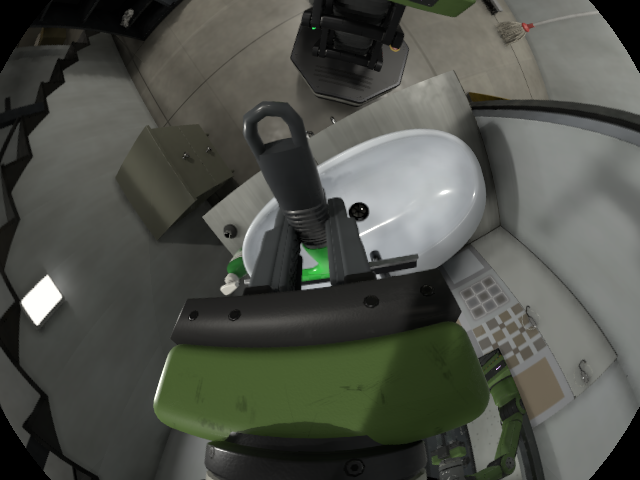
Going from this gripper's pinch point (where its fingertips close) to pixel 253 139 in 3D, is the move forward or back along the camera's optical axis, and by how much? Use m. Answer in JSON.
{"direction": "back", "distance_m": 0.090}

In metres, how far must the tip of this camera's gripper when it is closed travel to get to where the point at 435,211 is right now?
0.374

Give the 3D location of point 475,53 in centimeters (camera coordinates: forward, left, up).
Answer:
(74.8, -98.2, 117.8)

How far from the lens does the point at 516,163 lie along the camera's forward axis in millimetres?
304

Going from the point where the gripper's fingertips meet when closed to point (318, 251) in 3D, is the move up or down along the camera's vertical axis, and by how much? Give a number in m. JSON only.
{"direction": "down", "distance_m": 0.024}

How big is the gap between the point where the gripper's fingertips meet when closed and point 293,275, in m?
0.053

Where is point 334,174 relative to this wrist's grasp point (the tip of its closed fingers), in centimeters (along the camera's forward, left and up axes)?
(24.0, -3.2, 10.7)

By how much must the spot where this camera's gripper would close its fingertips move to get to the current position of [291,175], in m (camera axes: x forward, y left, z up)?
(-0.074, 0.006, 0.009)

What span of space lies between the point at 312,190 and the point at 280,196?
14 mm

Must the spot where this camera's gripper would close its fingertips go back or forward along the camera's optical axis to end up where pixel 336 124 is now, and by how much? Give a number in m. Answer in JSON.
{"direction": "forward", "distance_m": 0.264}

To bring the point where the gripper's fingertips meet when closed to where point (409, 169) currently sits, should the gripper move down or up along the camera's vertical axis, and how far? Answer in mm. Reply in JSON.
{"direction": "up", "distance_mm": 135}

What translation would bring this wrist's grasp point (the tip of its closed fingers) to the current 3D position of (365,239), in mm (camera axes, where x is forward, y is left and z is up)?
(358, -113, -14)

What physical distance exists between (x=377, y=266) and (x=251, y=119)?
226 millimetres

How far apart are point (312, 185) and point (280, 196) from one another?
1.5 cm

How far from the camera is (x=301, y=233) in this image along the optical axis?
12.9 centimetres

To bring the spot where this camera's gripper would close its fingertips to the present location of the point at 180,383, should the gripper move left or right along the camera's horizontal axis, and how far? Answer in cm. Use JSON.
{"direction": "left", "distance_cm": 3.5}

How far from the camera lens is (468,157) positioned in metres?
0.305

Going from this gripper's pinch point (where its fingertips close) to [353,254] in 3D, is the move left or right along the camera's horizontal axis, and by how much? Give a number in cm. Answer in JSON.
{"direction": "right", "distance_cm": 1.9}

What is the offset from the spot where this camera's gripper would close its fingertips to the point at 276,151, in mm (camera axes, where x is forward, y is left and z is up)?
(-84, 10, 15)

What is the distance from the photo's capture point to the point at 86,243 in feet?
1.693
